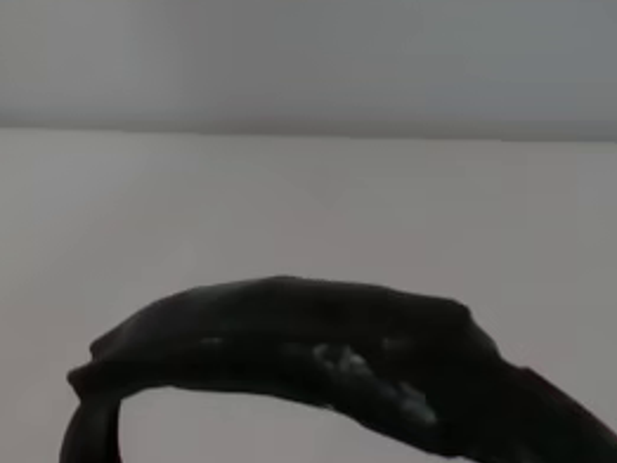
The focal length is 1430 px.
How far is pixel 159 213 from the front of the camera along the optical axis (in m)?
0.595

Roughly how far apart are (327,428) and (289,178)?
17.0cm

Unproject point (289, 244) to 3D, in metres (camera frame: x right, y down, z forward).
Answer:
(-0.007, 0.005, 0.540)

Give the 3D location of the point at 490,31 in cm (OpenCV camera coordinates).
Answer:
(6.9, -7.6, 54.3)

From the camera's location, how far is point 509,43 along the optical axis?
541 millimetres

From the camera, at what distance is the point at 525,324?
44.8cm

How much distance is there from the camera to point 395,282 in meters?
0.493

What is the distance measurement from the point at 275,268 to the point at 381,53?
0.107 m

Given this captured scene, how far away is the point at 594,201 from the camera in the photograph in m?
0.498

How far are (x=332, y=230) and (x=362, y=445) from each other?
0.431 feet

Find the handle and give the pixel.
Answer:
(379,364)

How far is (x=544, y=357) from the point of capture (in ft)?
1.410

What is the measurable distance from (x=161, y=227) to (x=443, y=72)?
12.9 centimetres

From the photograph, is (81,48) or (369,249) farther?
(81,48)

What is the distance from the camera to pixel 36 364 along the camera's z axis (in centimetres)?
52.3

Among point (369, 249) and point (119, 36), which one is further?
point (119, 36)

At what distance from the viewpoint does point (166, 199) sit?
603 mm
